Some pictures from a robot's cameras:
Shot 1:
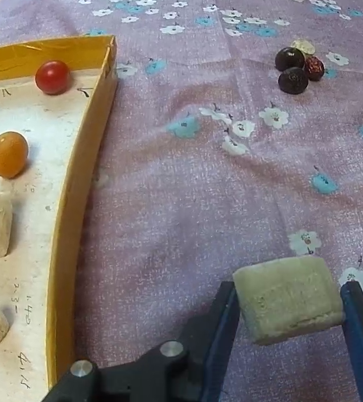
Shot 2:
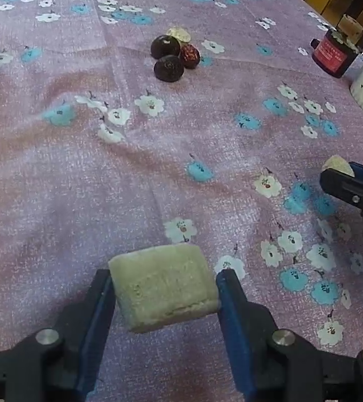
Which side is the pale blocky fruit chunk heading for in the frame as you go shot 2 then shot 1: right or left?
right
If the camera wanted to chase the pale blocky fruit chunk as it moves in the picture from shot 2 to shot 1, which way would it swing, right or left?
right
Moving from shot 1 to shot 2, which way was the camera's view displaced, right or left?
right
